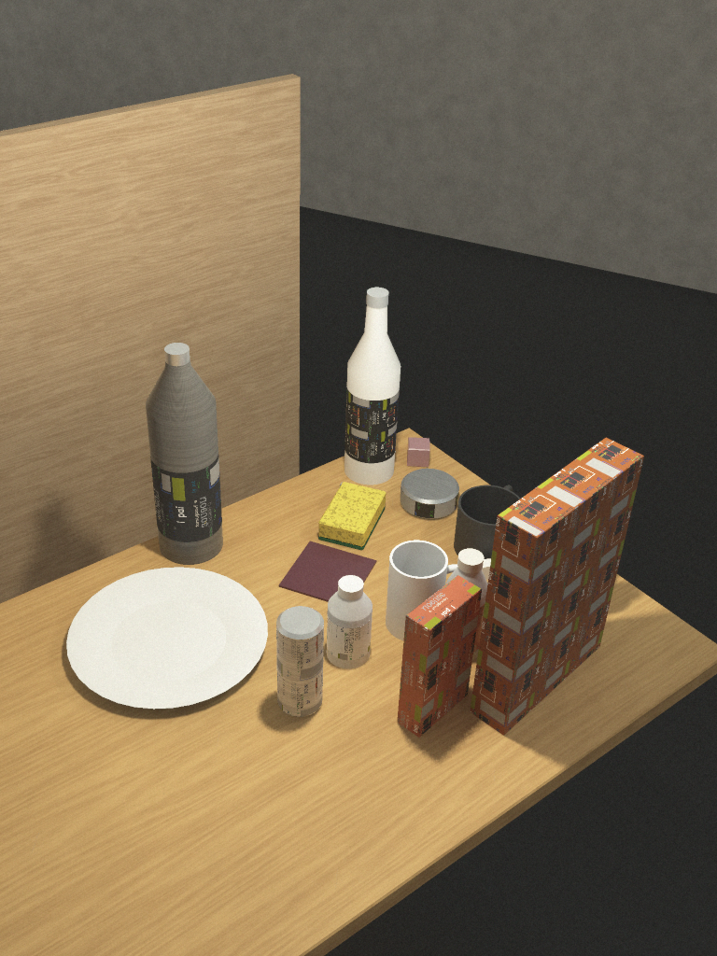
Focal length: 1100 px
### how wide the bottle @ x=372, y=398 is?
About 0.07 m.

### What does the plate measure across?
About 0.24 m.

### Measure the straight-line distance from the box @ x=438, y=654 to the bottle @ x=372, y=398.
About 0.47 m.

